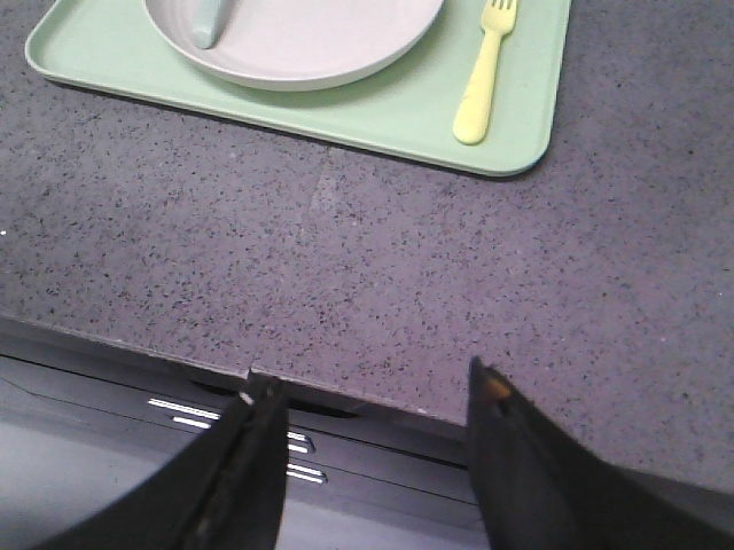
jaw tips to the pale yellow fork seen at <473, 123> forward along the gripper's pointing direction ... 28.9 centimetres
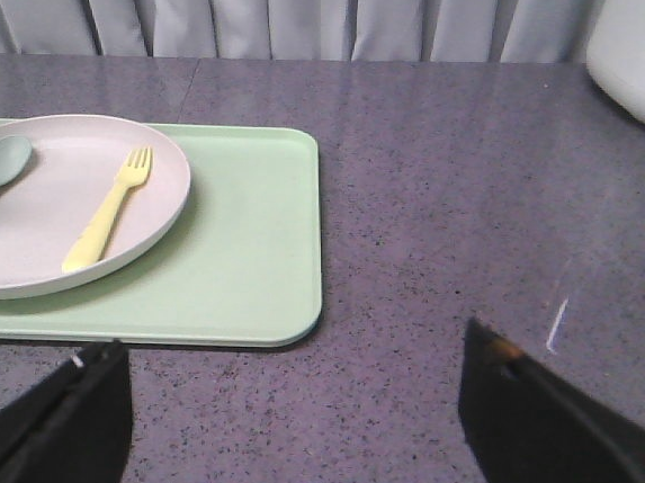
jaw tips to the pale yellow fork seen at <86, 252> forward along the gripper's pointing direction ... 26.7 centimetres
